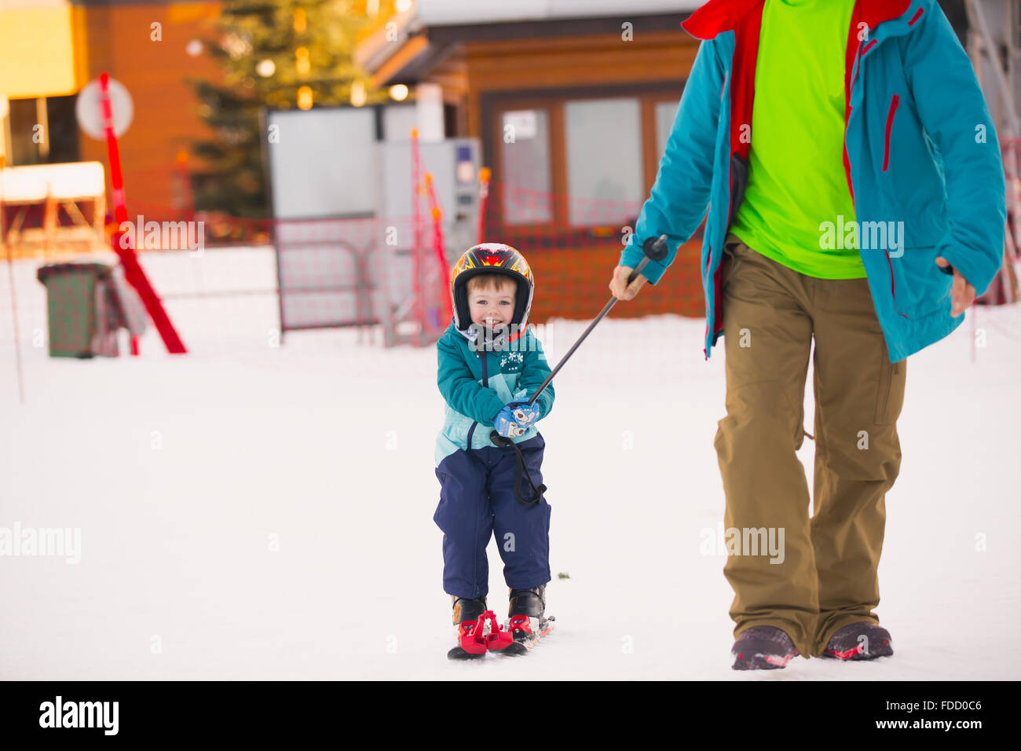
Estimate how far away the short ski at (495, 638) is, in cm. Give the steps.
Edge pixels: (457, 636), (553, 627)
True span ≈ 26.6 cm
Span in pixels = √((553 - 457)² + (636 - 627)²) = 96 px
Focal length ≈ 1200 px
Distance = focal length × true span / span in pixels = 1200 × 26.6 / 96 = 332.5 cm
